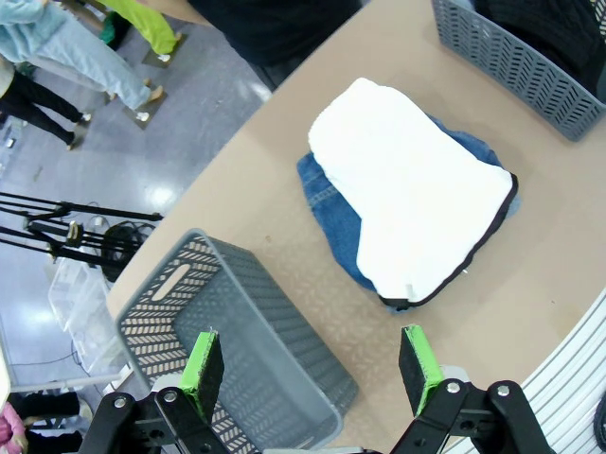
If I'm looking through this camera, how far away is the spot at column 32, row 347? 223.5 centimeters or so.
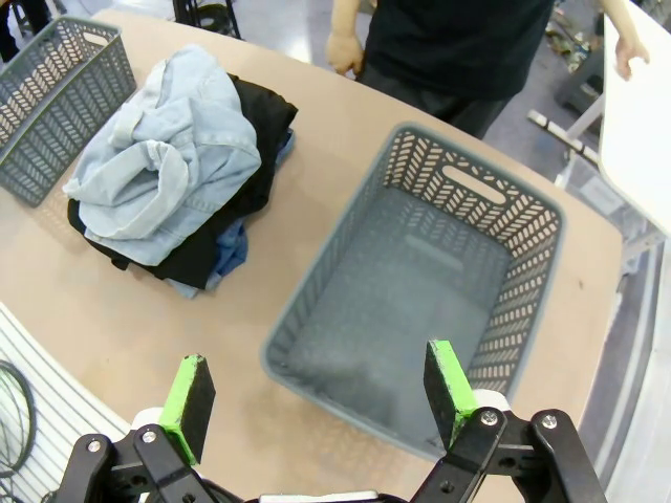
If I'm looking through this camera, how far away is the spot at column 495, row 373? 35.9 centimeters or so.
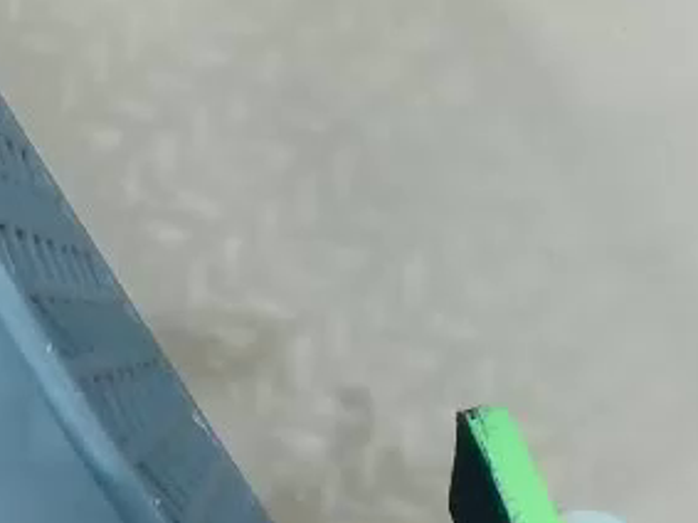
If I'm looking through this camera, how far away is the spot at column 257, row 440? 25.0 centimeters or so.
